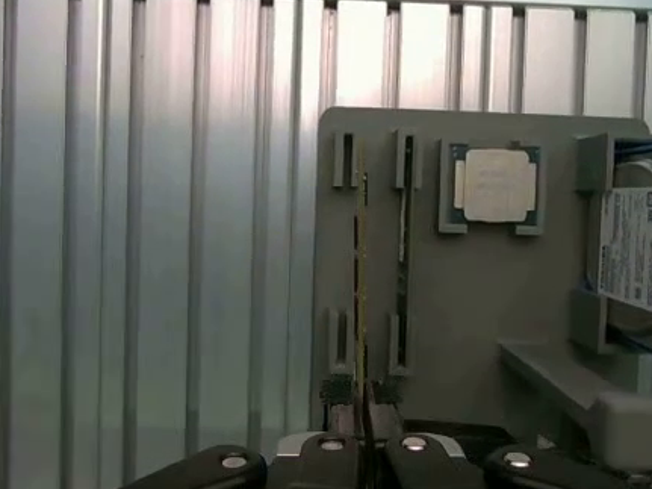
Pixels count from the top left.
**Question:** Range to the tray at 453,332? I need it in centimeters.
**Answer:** 37 cm.

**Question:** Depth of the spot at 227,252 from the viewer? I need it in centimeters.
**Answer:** 38 cm.

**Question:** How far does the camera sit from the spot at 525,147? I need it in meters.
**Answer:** 0.36 m.

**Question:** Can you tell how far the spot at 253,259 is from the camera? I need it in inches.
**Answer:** 15 in.

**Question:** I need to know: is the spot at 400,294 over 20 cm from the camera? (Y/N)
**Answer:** Y.

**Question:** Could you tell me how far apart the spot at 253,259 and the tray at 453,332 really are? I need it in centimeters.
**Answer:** 13 cm.

